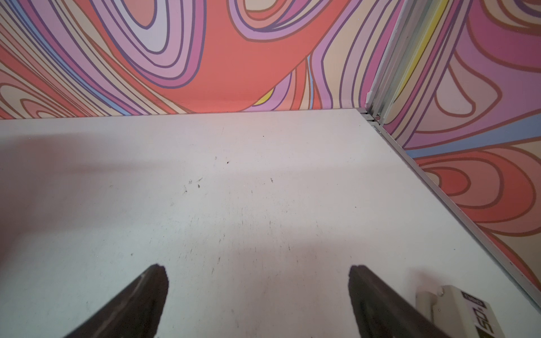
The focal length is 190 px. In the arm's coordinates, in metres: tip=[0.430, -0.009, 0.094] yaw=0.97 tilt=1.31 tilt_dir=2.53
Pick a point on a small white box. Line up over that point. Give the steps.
Small white box: at (456, 312)
Where the gripper would land: (258, 322)
Gap right in the image ≈ 0.132 m
Gap up in the image ≈ -0.002 m
Image right, in the arm's axes = (cos(yaw), sin(yaw)) = (cos(0.97), sin(0.97)) = (0.565, 0.825)
Image up, in the arm's axes = (-sin(yaw), cos(yaw)) = (-0.825, 0.565)
Move = gap right × image right + gap up × image up = 0.132 × (0.565, 0.825) + (-0.002) × (-0.825, 0.565) = (0.076, 0.108) m
Target = tip + move = (0.430, -0.009) + (0.076, 0.108) = (0.506, 0.099) m
Length of the move = √(0.076² + 0.108²) = 0.132 m
Lined up before the move (within 0.02 m)? 0.132 ≥ 0.02, so no
